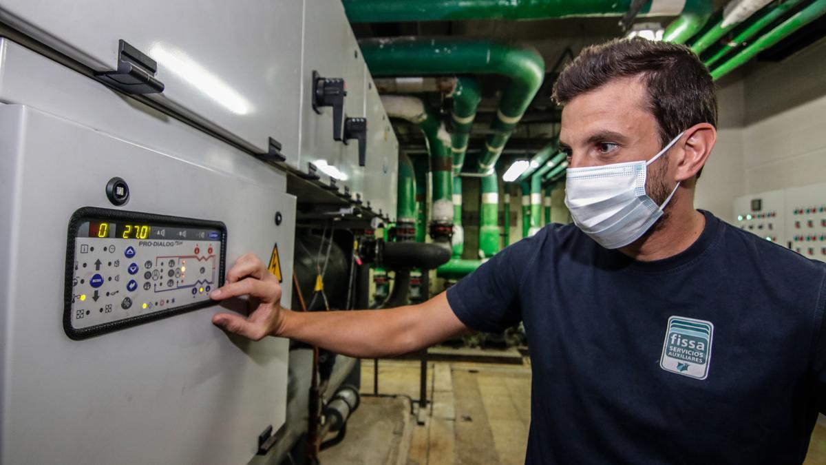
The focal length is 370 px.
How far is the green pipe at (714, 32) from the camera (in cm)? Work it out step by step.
Endpoints: (689, 46), (723, 15)
True span ~ 21.5 cm
Apparent span = sqrt((723 - 689)**2 + (46 - 15)**2) = 46 px
Depth = focal length * true span / apparent span = 370 * 21.5 / 46 = 172.9 cm
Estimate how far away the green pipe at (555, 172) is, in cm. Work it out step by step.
Endpoints: (543, 180), (567, 163)
True span ~ 39.5 cm
Apparent span = sqrt((567 - 543)**2 + (180 - 163)**2) = 29 px
Depth = focal length * true span / apparent span = 370 * 39.5 / 29 = 504.0 cm
